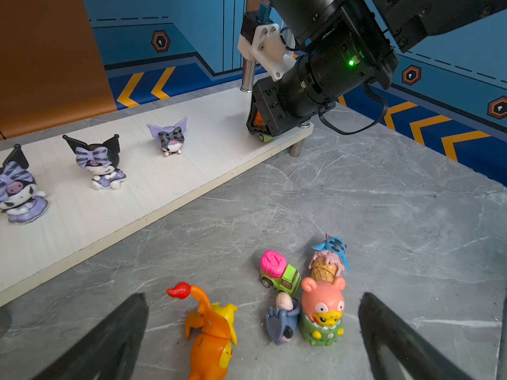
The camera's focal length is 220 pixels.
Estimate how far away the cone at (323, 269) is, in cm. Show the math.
True span ≈ 2.7 cm
Endpoints: (312, 267), (335, 273)
Span in pixels = √((335 - 312)² + (273 - 267)²) = 24 px
Distance = focal length × true span / span in pixels = 220 × 2.7 / 24 = 24.8 cm
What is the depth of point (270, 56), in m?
0.285
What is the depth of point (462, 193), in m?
0.436
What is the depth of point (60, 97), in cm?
44.5
